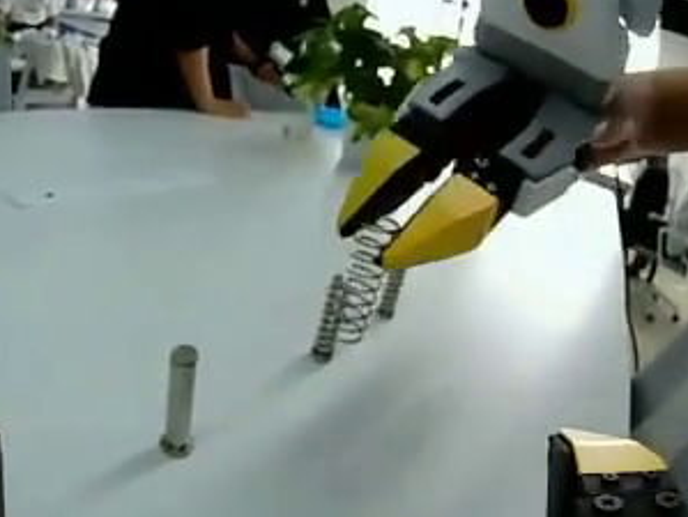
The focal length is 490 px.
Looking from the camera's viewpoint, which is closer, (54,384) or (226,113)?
(54,384)

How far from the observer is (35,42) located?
221.2 cm

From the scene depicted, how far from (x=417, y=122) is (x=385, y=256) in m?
0.066

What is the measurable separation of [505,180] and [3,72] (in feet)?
4.142

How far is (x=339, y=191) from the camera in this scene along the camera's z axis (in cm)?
74.4

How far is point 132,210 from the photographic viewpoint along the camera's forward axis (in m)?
0.488

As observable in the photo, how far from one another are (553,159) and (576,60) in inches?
1.93

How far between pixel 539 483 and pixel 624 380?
19.1 centimetres

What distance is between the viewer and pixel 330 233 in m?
0.557

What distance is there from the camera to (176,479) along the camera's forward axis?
0.638 ft

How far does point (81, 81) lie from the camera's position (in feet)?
8.170

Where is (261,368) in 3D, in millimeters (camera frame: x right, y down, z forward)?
(-50, 69, 292)

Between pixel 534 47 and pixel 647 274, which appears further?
pixel 647 274

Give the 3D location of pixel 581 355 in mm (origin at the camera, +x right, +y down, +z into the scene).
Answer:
(221, 90, 407)

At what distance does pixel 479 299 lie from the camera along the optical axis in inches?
18.60

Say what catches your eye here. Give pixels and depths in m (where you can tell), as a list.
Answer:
- spring [350,299]
- single short metal pin [180,398]: 0.197 m

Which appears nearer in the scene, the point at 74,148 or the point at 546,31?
the point at 546,31

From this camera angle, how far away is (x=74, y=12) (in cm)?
338.8
